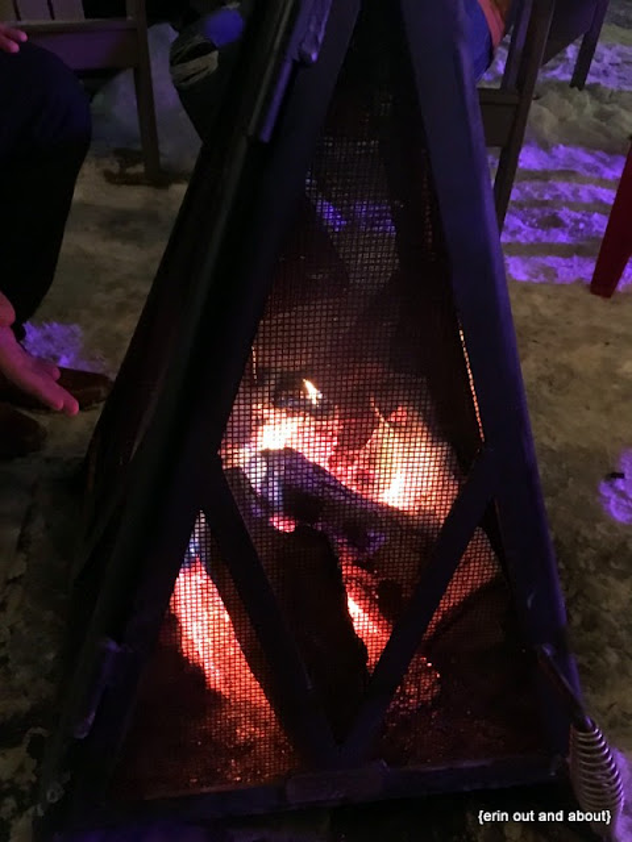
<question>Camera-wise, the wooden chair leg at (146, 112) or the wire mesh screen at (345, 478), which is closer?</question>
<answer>The wire mesh screen</answer>
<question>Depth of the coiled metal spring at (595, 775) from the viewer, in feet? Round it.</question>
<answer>Approximately 4 feet</answer>
